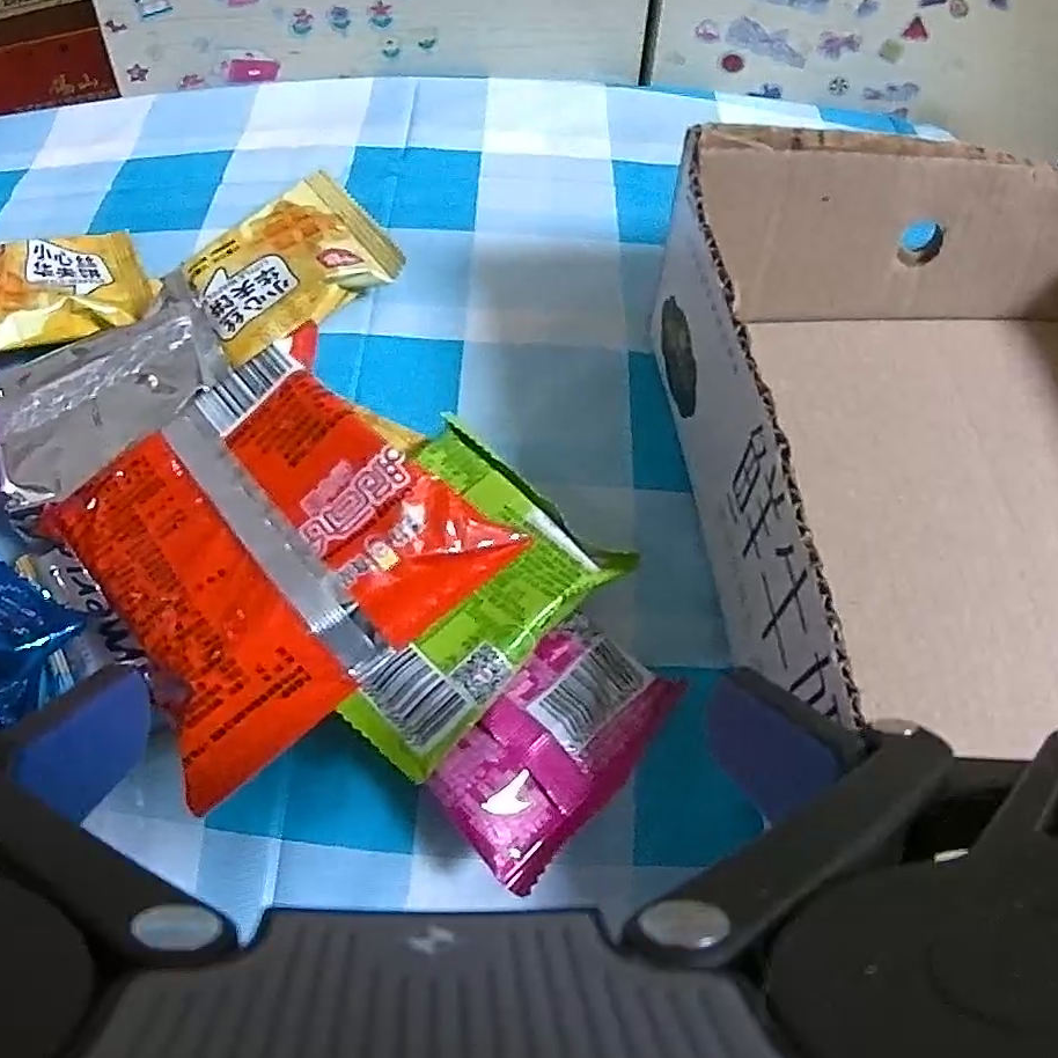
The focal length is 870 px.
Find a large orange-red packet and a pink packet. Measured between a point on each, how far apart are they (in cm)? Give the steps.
Large orange-red packet: pixel (404, 546), depth ≈ 18.0 cm
Pink packet: pixel (565, 734), depth ≈ 20.2 cm
Difference across the image ≈ 6.1 cm
Depth difference = 20.2 - 18.0 = 2.2 cm
Total distance = √(difference across the image² + depth difference²) = √(6.1² + 2.2²) = 6.5 cm
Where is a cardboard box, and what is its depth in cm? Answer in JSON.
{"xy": [990, 504], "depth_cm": 23.8}
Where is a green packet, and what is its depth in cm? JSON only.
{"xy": [417, 707], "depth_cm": 19.3}
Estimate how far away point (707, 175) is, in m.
0.232
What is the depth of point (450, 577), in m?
0.185
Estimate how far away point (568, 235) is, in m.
0.320
